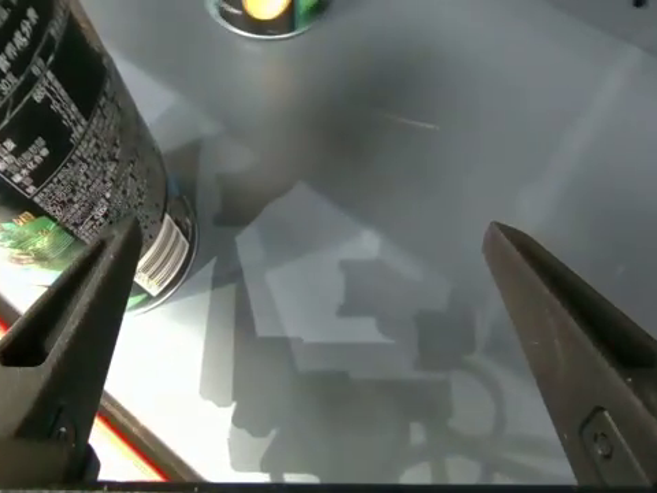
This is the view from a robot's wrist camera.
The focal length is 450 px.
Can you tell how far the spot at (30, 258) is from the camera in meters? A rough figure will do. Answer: The depth is 0.11 metres.
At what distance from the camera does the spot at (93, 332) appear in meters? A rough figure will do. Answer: Maybe 0.08 metres.
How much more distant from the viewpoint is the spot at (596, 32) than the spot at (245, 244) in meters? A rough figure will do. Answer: My estimate is 0.05 metres.
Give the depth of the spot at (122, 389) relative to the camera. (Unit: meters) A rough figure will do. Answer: Depth: 0.17 metres.
